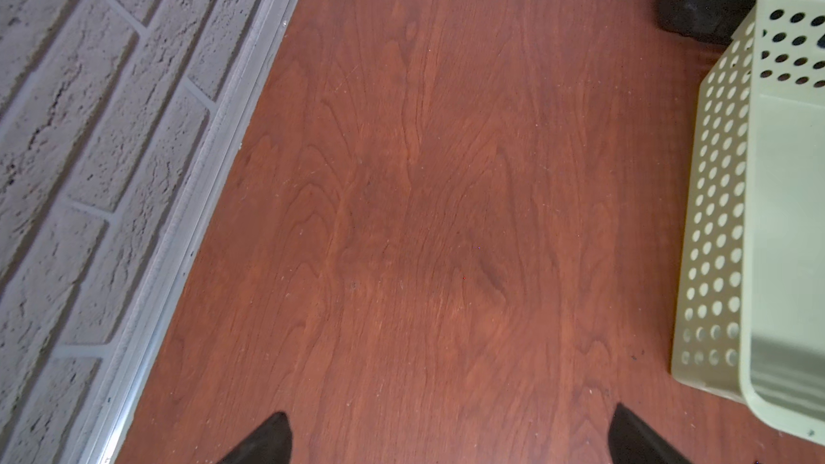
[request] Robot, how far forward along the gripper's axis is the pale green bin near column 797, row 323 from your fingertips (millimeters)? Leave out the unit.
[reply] 134
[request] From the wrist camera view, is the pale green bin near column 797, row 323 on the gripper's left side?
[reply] No
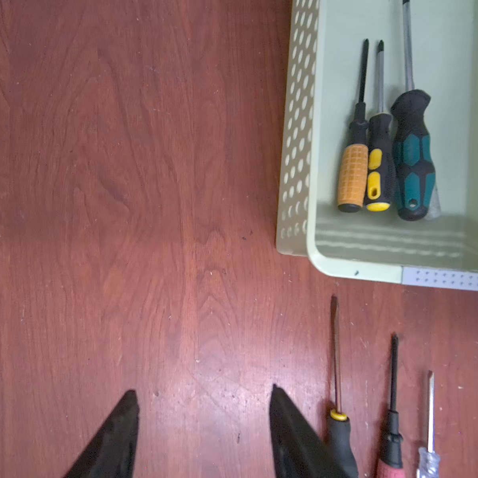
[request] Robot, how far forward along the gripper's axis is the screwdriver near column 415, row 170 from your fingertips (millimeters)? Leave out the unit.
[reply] 175
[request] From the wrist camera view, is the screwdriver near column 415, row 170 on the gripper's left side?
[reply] No
